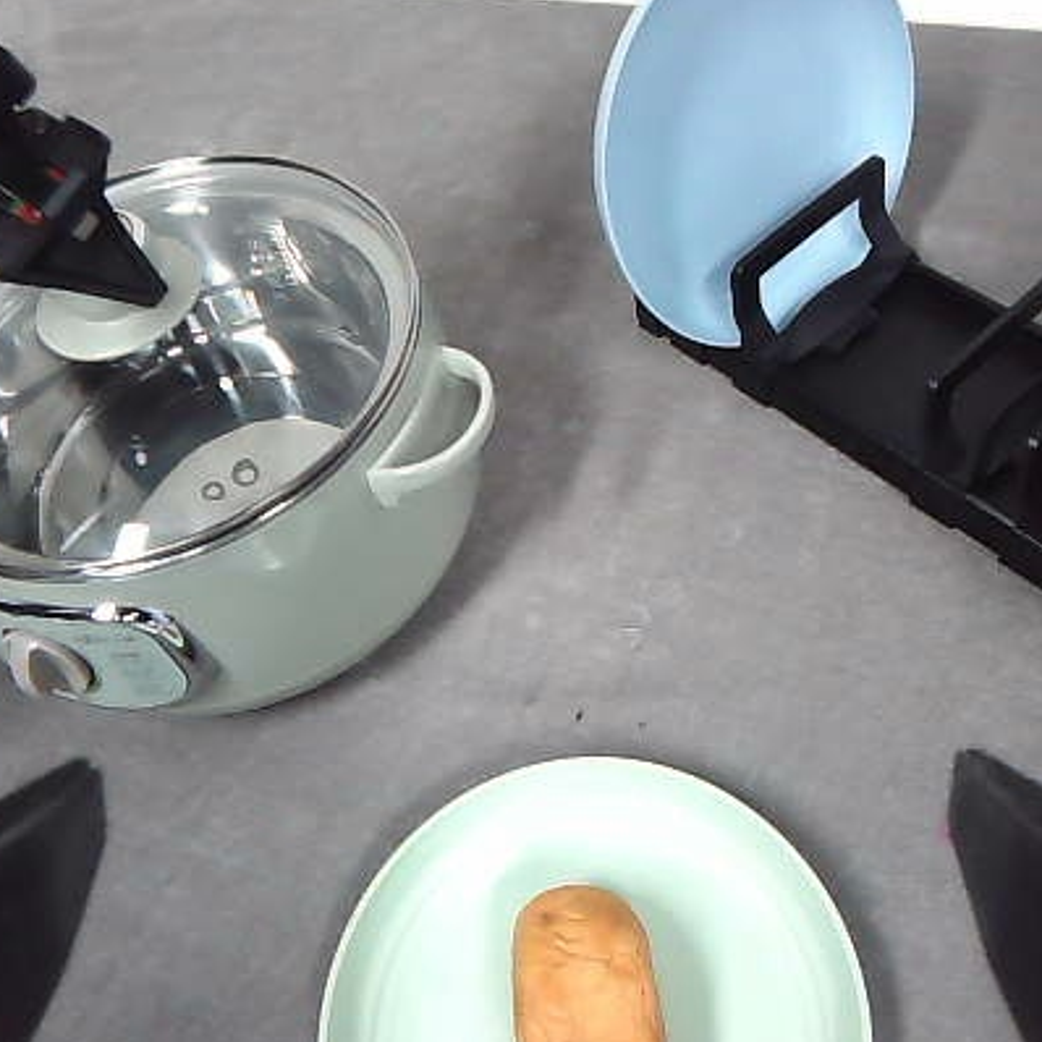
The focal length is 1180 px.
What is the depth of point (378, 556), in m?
0.495
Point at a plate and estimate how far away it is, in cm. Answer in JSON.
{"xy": [757, 79], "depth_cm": 58.1}
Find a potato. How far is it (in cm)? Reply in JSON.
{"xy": [590, 1011], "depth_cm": 40.1}
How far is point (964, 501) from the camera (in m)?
0.532
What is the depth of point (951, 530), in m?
0.549
